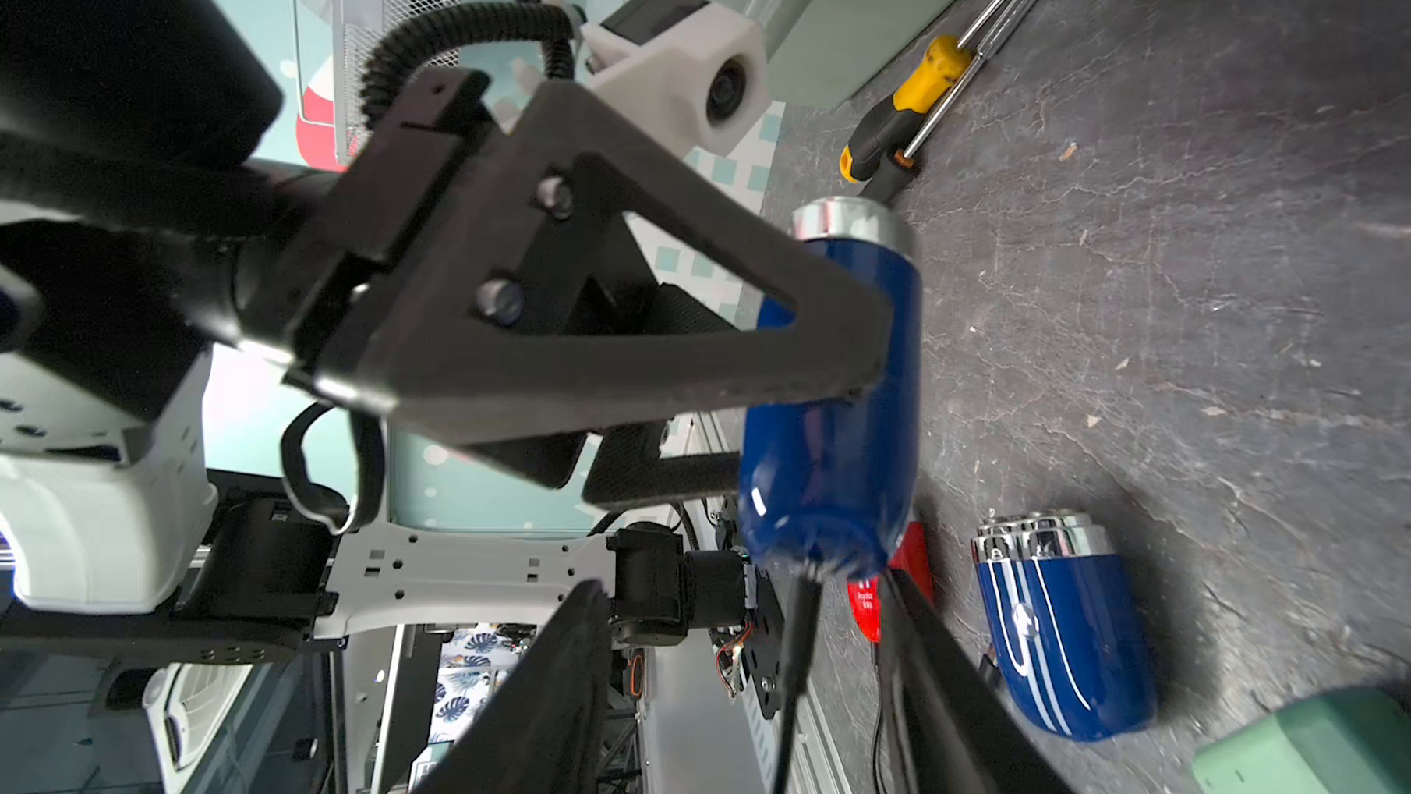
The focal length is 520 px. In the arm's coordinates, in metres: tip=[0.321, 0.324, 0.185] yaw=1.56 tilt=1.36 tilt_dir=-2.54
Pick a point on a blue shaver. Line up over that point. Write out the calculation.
Blue shaver: at (843, 489)
Going straight down, the gripper lands at: (1307, 622)
Gap right in the picture ≈ 0.020 m (as if seen from straight overhead; perspective puts the point's pixel left of the landing spot)
Gap up in the picture ≈ 0.020 m
Picture right, in the arm's axes = (cos(yaw), sin(yaw)) = (cos(1.56), sin(1.56)) = (0.011, 1.000)
Picture up, in the arm's axes = (-sin(yaw), cos(yaw)) = (-1.000, 0.011)
Move = gap right × picture right + gap up × picture up = 0.020 × (0.011, 1.000) + 0.020 × (-1.000, 0.011) = (-0.020, 0.020) m
Target = tip + move = (0.321, 0.324) + (-0.020, 0.020) = (0.301, 0.344) m
Length of the move = √((-0.020)² + 0.020²) = 0.028 m
Lined up before the move (within 0.02 m)? 0.028 ≥ 0.02, so no
